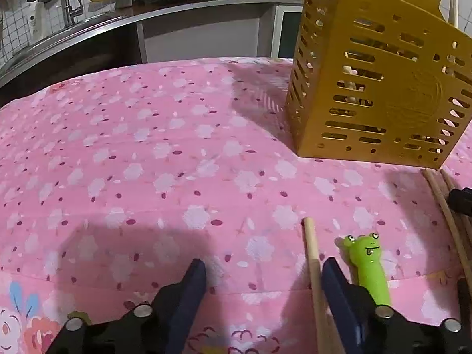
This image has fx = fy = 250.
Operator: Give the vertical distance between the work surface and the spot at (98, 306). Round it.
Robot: Its height is 0in.
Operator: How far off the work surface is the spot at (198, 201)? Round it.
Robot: It's 0in up.
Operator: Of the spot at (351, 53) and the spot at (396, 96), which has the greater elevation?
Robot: It's the spot at (351, 53).
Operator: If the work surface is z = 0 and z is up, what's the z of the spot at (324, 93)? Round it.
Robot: It's 2in up.
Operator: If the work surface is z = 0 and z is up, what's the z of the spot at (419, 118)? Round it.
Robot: Its height is 2in.
